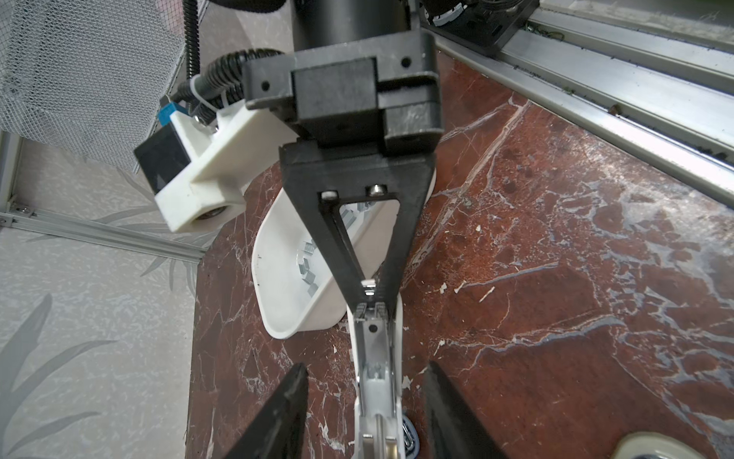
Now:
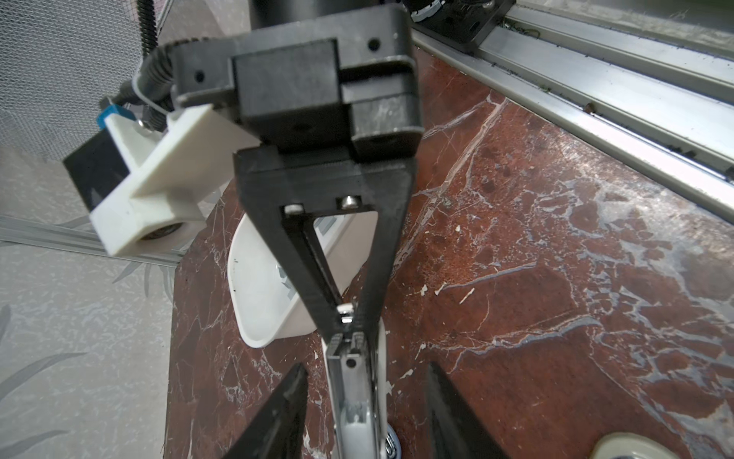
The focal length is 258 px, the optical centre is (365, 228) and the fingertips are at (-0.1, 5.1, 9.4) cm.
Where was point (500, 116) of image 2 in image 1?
[523, 118]
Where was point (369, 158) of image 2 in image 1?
[395, 153]
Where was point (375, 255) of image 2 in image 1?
[396, 237]
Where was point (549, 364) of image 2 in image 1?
[571, 363]
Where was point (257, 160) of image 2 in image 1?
[300, 153]
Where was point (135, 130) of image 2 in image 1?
[192, 125]
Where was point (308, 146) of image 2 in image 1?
[344, 142]
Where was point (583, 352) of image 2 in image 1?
[606, 351]
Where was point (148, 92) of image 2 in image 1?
[203, 93]
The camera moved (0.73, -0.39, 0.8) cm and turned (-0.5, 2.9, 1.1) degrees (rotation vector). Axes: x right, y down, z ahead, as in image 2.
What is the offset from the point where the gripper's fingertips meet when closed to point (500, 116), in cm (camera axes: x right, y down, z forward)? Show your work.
Same point in image 1: (523, 118)
Lens distortion: small
With the camera's turn undone = (523, 118) rotated by (0.5, -2.9, -1.1) degrees = (504, 116)
Parallax in x = 504 − 500 = 4 px, too small to triangulate
Depth ≈ 21.2 cm
Right of the camera ≈ 11.1 cm
Down from the camera ≈ -8.6 cm
Offset = (right, down, depth) − fingertips = (11.1, -8.6, 21.2) − (-0.1, 5.1, 9.4) = (11.2, -13.7, 11.8) cm
Would the fingertips close on that exact spot? no
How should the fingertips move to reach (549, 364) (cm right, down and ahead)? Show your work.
Same point in image 1: (571, 363)
Lens distortion: small
With the camera's turn undone = (571, 363) rotated by (0.5, -2.9, -1.1) degrees = (552, 351)
Parallax in y = 351 − 364 = -13 px
Pixels from centre = 351 − 228 = 123 px
Depth = (focal length × move down − pixels from centre × move ahead) ÷ parallax = (258 × (-0.39) − 123 × 0.8) ÷ (-13) = (-100.62 − 98.4) ÷ (-13) = -199.02 ÷ (-13) = 15.3 cm
Right of the camera ≈ 10.9 cm
Down from the camera ≈ 7.6 cm
Offset = (right, down, depth) − fingertips = (10.9, 7.6, 15.3) − (-0.1, 5.1, 9.4) = (11.0, 2.5, 5.9) cm
Would the fingertips close on that exact spot? no
